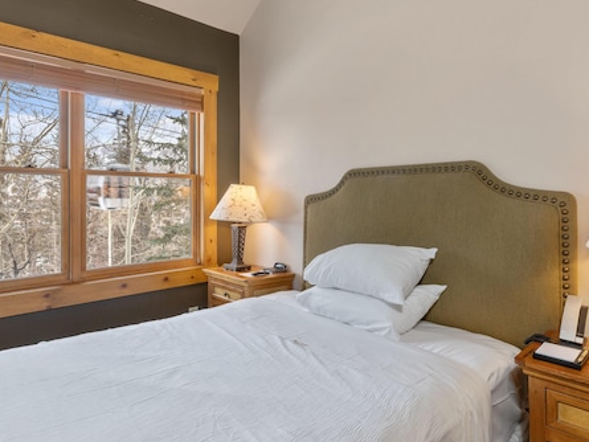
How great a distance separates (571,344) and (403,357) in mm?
608

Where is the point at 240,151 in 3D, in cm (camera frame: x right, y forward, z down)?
(-48, 337, -61)

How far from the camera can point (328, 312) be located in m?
1.90

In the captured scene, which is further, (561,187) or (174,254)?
(174,254)

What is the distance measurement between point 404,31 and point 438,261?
50.3 inches

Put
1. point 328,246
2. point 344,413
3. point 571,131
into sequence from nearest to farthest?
1. point 344,413
2. point 571,131
3. point 328,246

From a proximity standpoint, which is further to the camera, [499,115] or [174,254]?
[174,254]

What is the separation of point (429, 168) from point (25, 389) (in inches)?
75.3

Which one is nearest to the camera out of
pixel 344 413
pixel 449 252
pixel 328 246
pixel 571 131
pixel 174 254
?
pixel 344 413

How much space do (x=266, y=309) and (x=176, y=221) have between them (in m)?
1.38

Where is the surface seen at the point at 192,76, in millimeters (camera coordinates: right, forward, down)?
(-802, 2997, -1134)

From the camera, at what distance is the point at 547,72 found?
1671 mm

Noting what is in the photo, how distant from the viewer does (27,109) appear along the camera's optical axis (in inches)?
93.0

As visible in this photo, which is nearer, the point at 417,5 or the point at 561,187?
the point at 561,187

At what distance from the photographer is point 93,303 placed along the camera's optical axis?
259 cm

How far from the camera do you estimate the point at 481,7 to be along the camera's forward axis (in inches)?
73.4

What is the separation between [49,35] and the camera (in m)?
2.34

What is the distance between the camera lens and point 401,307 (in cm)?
173

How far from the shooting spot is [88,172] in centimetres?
259

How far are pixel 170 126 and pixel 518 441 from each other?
287cm

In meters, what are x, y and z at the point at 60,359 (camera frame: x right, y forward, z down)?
(-0.85, 1.37, 0.50)

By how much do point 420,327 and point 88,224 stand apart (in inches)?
87.4

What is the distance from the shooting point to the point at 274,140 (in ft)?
9.88
